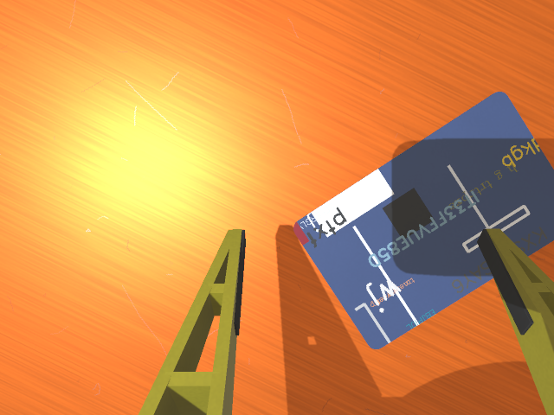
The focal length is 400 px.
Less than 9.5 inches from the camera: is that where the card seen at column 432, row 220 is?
Yes.
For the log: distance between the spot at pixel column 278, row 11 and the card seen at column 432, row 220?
3.5 inches.
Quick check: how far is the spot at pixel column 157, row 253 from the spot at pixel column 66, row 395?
2.5 inches.
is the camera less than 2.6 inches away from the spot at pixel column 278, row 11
No.
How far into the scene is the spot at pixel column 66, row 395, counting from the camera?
5.8 inches.
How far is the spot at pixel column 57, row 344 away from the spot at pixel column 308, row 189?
4.2 inches.
